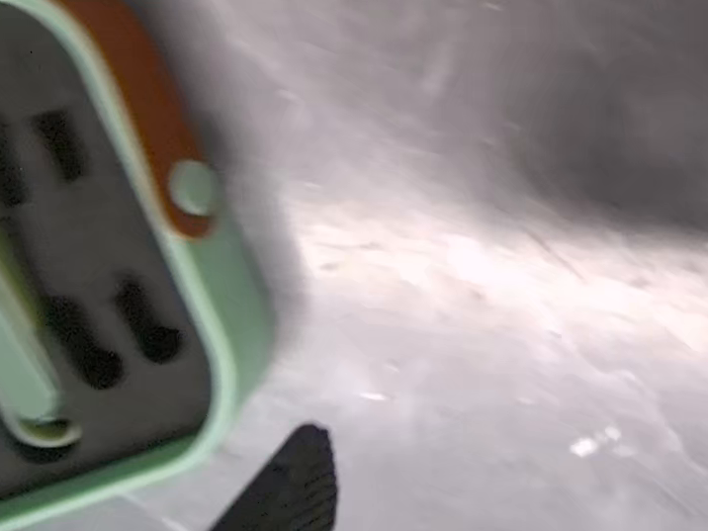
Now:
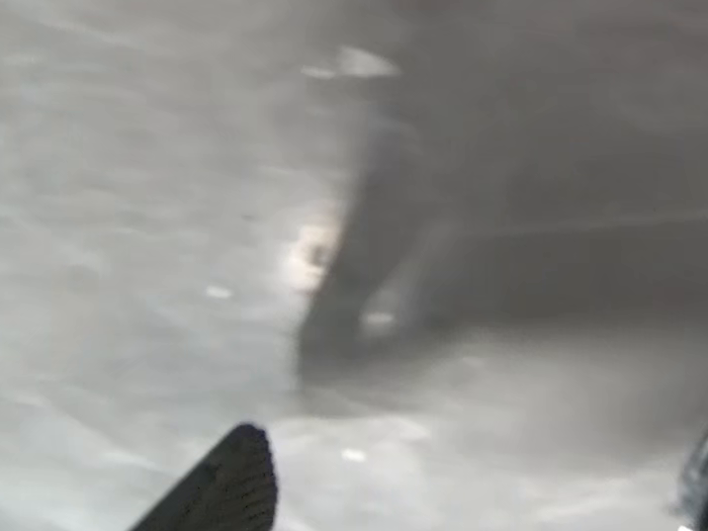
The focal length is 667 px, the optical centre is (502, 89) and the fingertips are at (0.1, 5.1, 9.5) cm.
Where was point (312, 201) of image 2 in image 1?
out of view
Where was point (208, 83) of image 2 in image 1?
out of view
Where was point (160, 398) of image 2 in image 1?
[593, 165]
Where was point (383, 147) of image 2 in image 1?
out of view
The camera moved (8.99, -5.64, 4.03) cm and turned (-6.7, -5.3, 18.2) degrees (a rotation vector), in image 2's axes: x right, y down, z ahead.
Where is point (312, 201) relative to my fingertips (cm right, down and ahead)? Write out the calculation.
In image 1: out of view, so can't triangulate
Estimated depth ≈ 9.3 cm
Right of the camera = (x − centre x) × depth ÷ focal length = (312 − 502) × 9.3 ÷ 667 = -2.6 cm
Down from the camera = (y − centre y) × depth ÷ focal length = (201 − 89) × 9.3 ÷ 667 = 1.6 cm
From the fingertips = (right, down, depth) − fingertips = (-2.6, 1.6, 9.3) − (0.1, 5.1, 9.5) = (-2.7, -3.5, -0.2) cm
Between the fingers? no
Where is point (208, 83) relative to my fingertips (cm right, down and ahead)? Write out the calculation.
In image 1: out of view, so can't triangulate
Estimated depth ≈ 9.0 cm
Right of the camera = (x − centre x) × depth ÷ focal length = (208 − 502) × 9.0 ÷ 667 = -4.0 cm
Down from the camera = (y − centre y) × depth ÷ focal length = (83 − 89) × 9.0 ÷ 667 = -0.1 cm
From the fingertips = (right, down, depth) − fingertips = (-4.0, -0.1, 9.0) − (0.1, 5.1, 9.5) = (-4.1, -5.2, -0.5) cm
Between the fingers? no
